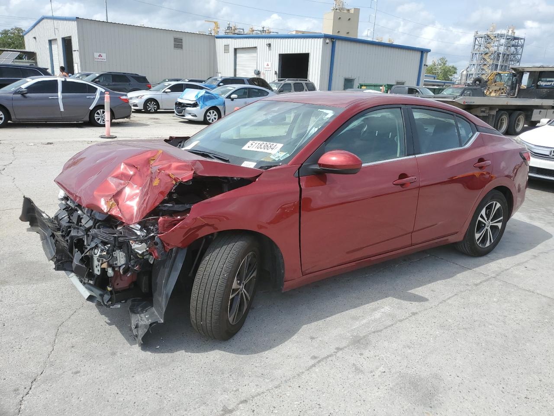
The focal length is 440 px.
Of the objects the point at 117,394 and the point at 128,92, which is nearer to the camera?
the point at 117,394

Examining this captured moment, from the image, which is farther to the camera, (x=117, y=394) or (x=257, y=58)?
(x=257, y=58)

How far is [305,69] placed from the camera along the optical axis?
36.0 m

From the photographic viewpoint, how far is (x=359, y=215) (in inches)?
137

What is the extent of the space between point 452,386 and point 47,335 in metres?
2.73

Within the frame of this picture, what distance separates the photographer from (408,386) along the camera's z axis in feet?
8.92

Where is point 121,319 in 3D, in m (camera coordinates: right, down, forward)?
(-1.17, 0.84, 3.28)

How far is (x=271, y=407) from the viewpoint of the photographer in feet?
8.16

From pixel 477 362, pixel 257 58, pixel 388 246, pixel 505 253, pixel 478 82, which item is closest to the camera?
pixel 477 362

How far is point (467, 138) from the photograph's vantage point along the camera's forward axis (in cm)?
445

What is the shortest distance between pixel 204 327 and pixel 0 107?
41.8 feet

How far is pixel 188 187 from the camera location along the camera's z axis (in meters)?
3.30

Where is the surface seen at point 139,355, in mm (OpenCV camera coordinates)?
(-910, 978, 2885)

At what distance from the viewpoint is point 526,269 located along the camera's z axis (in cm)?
463

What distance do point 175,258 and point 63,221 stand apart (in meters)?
1.05

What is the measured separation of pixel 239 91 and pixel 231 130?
47.6 ft

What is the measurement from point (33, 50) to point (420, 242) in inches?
1705

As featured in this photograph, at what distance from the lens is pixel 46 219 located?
3.42 meters

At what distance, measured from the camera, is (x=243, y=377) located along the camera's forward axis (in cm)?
272

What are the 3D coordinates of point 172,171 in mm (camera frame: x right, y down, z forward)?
(-666, -231, 2787)

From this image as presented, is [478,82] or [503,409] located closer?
[503,409]

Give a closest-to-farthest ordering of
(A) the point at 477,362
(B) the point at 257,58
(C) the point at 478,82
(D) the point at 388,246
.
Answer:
1. (A) the point at 477,362
2. (D) the point at 388,246
3. (C) the point at 478,82
4. (B) the point at 257,58

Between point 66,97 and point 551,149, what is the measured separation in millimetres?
12946
